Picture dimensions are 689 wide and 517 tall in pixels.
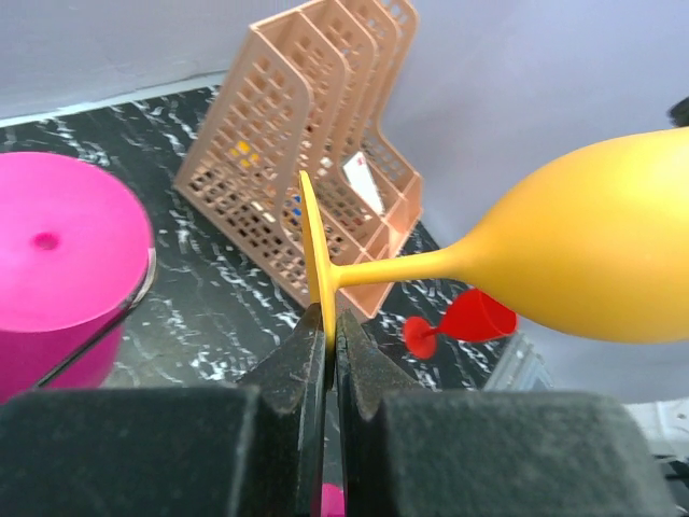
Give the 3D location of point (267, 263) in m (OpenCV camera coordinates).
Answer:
(-0.097, 0.003, 0.598)

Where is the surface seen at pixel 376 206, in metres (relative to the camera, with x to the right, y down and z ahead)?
(0.066, -0.091, 0.701)

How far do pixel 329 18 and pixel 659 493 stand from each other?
57.3cm

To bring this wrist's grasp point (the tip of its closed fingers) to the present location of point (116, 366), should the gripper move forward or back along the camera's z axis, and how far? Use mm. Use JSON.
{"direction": "forward", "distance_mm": 306}

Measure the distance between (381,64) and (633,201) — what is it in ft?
1.76

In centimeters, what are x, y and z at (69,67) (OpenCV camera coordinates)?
(-33.2, -24.1, 51.8)

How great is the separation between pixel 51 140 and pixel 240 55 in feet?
0.94

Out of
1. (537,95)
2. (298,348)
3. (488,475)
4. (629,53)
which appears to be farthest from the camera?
(537,95)

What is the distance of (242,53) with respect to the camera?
407mm

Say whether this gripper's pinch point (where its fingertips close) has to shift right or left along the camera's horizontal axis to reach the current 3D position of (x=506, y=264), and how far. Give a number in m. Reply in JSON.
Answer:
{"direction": "right", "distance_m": 0.059}

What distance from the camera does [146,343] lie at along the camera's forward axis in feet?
1.58

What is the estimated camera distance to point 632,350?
785 mm

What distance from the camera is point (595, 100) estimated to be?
0.66 meters

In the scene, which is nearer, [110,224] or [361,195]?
[110,224]

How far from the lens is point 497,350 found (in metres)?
0.84

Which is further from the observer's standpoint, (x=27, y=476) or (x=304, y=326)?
(x=304, y=326)

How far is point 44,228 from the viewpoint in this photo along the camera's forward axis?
0.16 meters

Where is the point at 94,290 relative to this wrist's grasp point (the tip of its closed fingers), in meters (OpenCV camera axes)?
(-0.091, -0.008, 0.011)

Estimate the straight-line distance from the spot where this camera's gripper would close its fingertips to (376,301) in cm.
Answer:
45.3

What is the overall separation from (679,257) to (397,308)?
2.005 ft

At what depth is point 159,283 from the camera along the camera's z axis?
1.706ft

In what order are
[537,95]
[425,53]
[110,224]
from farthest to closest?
[425,53], [537,95], [110,224]

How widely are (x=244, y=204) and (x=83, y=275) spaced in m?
0.40

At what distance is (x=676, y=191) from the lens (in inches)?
5.02

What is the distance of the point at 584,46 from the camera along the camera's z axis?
64.0 centimetres

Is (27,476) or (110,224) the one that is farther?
(110,224)

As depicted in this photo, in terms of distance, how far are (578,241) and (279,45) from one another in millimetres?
432
